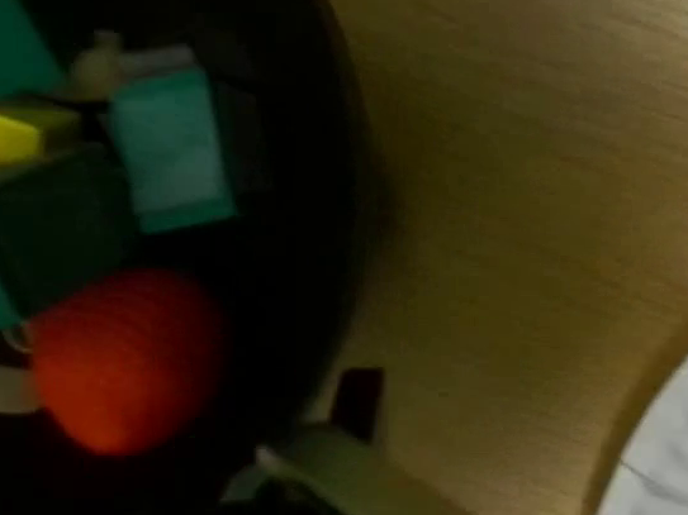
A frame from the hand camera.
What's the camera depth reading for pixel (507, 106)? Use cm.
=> 23.1 centimeters
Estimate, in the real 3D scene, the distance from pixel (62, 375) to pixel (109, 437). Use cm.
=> 1.7 centimeters
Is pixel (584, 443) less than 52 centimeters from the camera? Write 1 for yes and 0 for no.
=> 1
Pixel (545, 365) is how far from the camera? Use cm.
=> 23.3 centimeters
